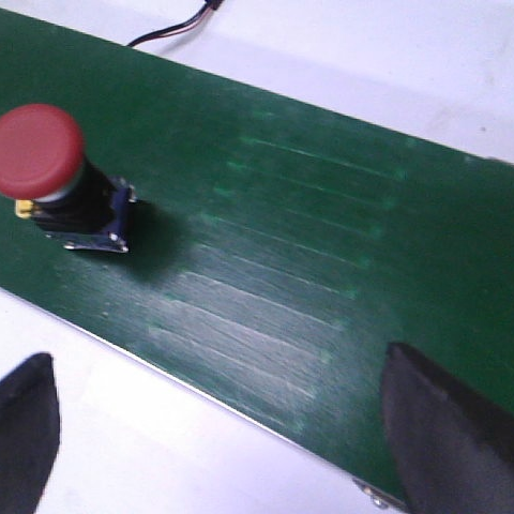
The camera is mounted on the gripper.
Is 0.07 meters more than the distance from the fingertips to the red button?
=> no
